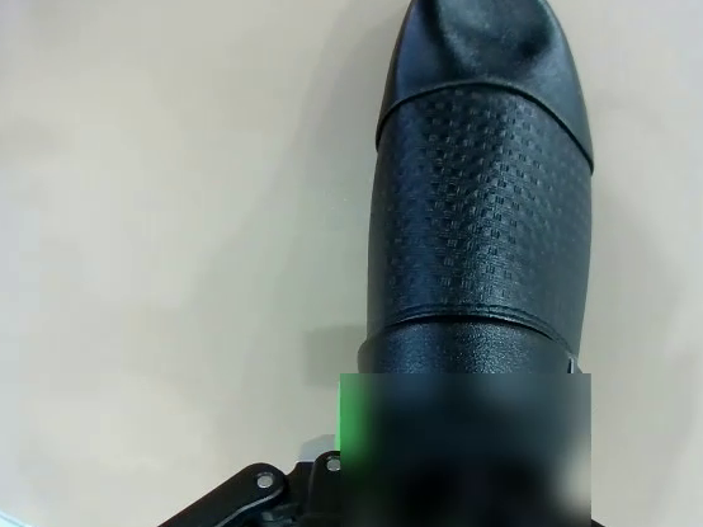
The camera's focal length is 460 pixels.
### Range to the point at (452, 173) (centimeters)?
13.7 cm

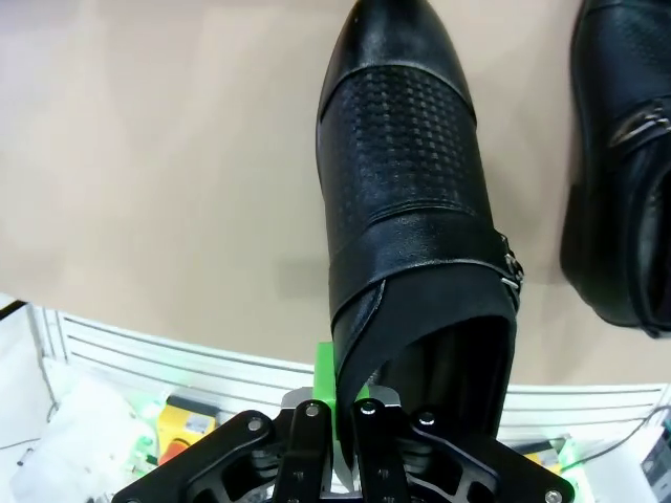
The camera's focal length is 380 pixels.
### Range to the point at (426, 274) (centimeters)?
10.8 cm

